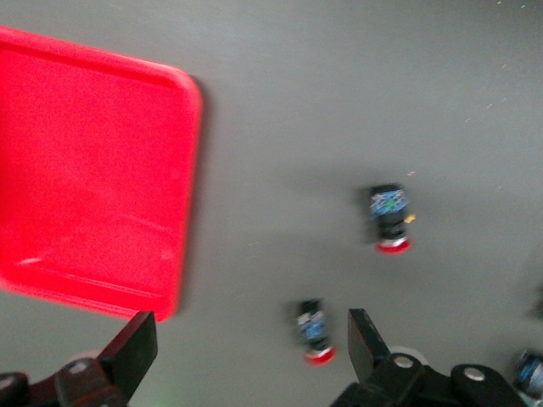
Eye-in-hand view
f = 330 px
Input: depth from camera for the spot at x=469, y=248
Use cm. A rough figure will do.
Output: 40 centimetres.
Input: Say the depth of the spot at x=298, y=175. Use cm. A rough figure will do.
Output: 39 centimetres.
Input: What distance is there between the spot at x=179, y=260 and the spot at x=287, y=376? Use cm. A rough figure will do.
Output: 24 centimetres.
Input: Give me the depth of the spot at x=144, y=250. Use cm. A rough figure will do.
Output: 44 centimetres.
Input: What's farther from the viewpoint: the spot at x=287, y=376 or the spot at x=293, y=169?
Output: The spot at x=287, y=376.
